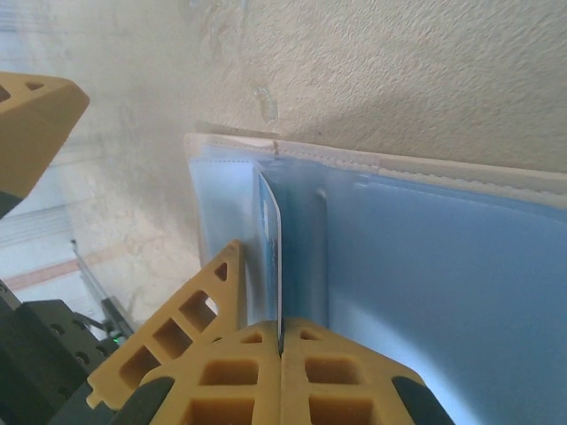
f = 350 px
1. Measure the card holder at (425, 266) to point (411, 218), straight line. Answer in a sentence.
They're about 1.3 cm apart.
2. Which of point (152, 83) and point (411, 218) is at the greater distance from the camera? Answer in a sentence.
My answer is point (152, 83).
3. How far does the card holder at (425, 266) lie from the point of view of this shot? Tell me briefly.
8.7 cm from the camera.
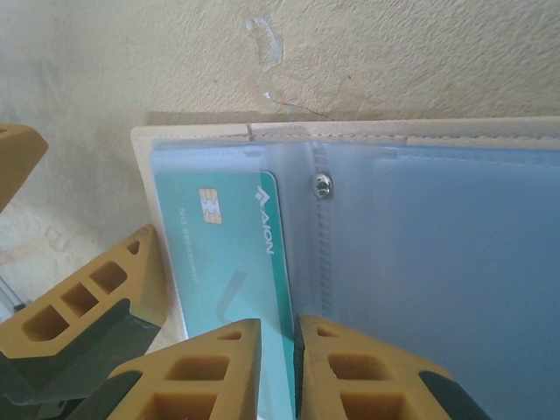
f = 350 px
4. Measure point (250, 347) to point (141, 305), straight line. Answer in a sentence.
They're about 6.3 cm apart.
5. Which of the little metal stud at (324, 185) and the blue-green credit card at (222, 263) is at the greater distance from the camera? Answer in a sentence.
My answer is the blue-green credit card.
6. How far does point (474, 223) lie from the point of view of this shot? Tell me briefly.
6.7 cm from the camera.
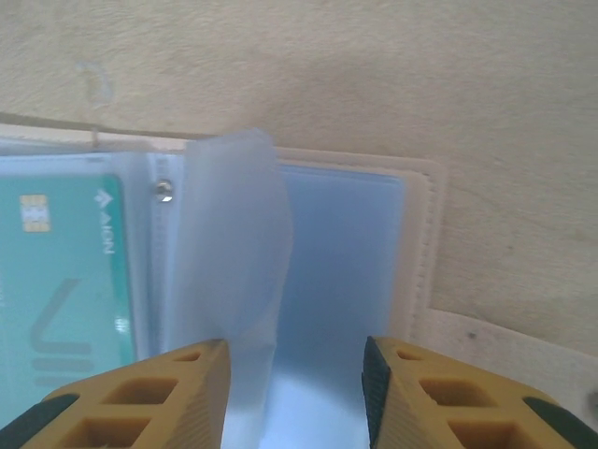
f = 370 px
7. Measure the teal credit card at (61, 281) to point (282, 84), straight line. Answer in a sentence.
They're about 8.9 cm apart.
8. How far does point (502, 178) lie from the point of view of this shot? Tell me briefly.
9.9 cm from the camera.
